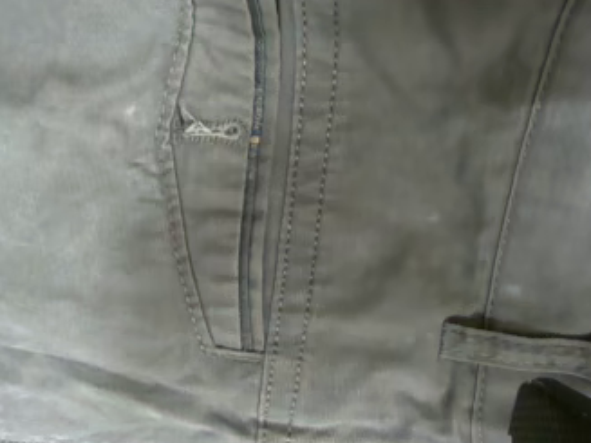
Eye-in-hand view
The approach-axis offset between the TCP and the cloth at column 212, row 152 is 4 inches.
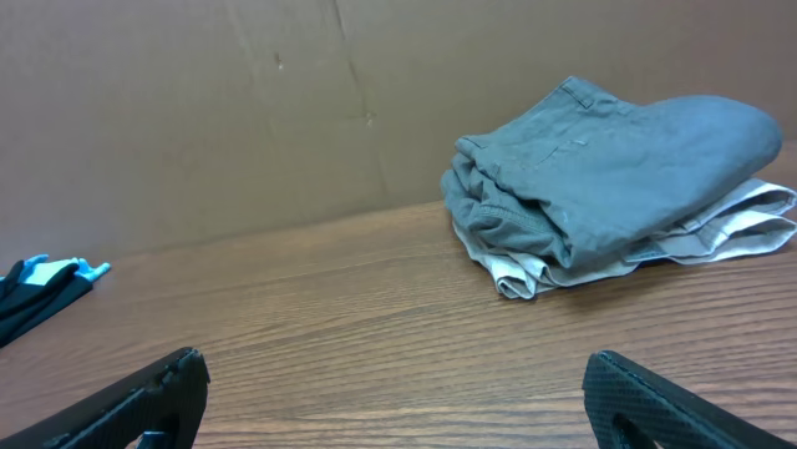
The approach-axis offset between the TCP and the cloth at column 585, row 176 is 12 inches.
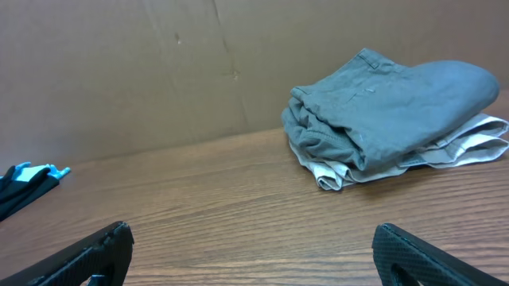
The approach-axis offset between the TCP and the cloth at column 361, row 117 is 11 inches.
